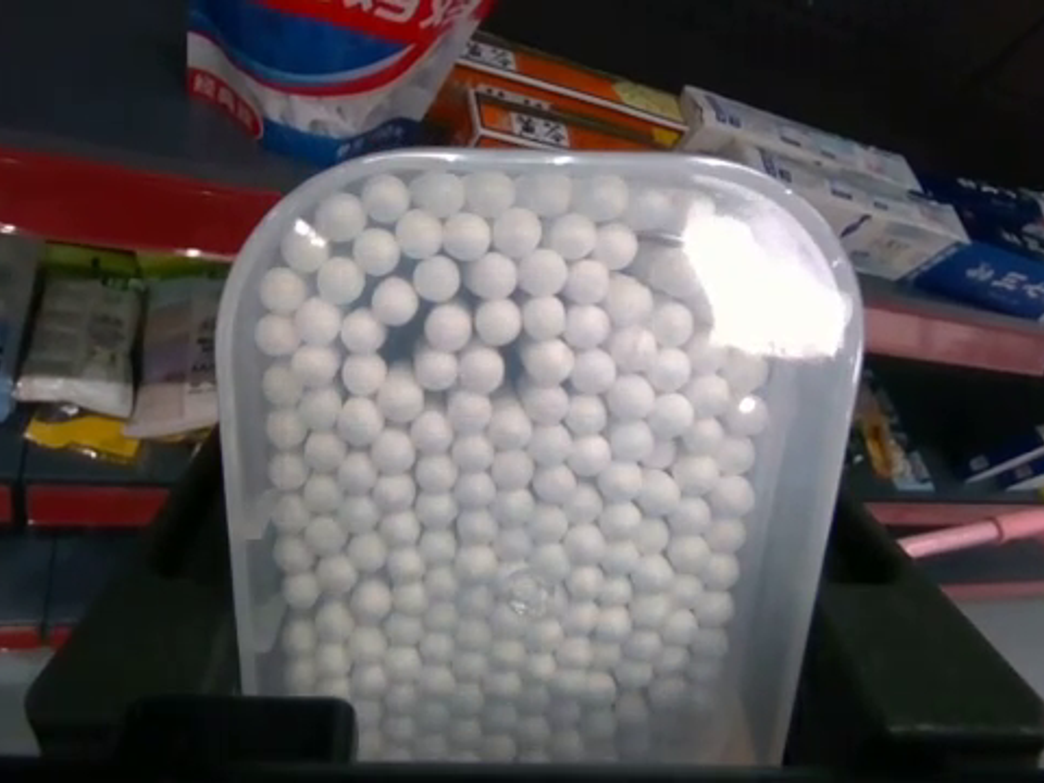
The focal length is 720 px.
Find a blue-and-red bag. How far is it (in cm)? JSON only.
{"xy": [329, 53], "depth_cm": 33.7}
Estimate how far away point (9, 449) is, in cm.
66.7
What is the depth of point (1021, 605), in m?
1.765
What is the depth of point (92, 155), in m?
0.338
